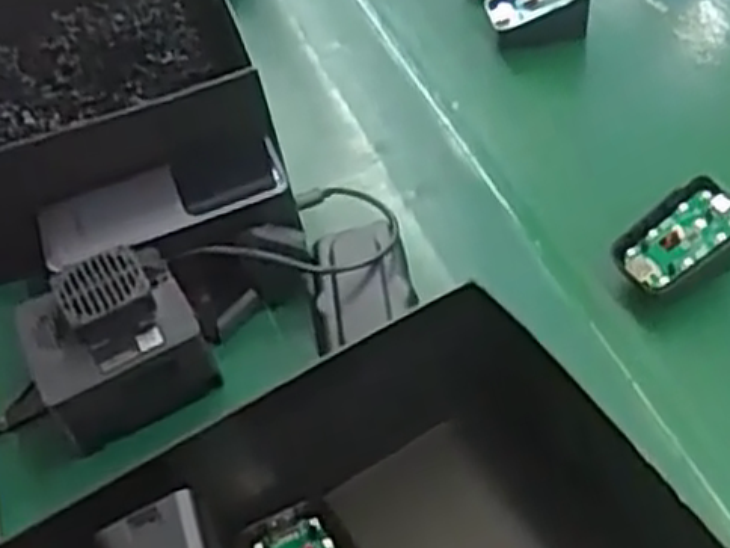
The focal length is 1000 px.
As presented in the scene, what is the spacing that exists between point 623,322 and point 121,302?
0.25m

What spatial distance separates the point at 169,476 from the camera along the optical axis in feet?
1.28

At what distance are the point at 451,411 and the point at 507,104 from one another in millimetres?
335

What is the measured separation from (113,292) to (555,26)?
36.0 centimetres

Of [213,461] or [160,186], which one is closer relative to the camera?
[213,461]

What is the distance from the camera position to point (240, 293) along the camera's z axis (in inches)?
21.16

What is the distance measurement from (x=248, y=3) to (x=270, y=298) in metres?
0.30

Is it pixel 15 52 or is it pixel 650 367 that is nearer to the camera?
pixel 650 367

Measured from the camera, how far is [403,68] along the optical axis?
26.85 inches

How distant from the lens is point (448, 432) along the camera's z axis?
0.47 m

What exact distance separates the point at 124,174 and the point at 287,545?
0.24m

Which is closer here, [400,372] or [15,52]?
[400,372]

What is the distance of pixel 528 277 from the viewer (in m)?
0.52

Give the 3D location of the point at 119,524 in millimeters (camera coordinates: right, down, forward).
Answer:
(-92, 94, 389)

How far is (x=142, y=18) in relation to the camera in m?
0.69

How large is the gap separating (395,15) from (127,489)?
1.726ft

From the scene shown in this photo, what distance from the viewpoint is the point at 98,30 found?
0.70 meters

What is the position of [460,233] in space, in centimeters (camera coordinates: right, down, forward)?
(5.4, -2.3, 56.5)

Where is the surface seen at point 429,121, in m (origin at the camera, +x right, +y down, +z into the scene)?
(0.041, -0.096, 0.632)

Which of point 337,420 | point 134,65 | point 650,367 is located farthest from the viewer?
point 134,65

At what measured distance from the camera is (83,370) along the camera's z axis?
48.0cm

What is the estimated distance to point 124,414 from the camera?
0.50 meters

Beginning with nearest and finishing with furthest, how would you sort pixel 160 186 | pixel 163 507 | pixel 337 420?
pixel 163 507, pixel 337 420, pixel 160 186
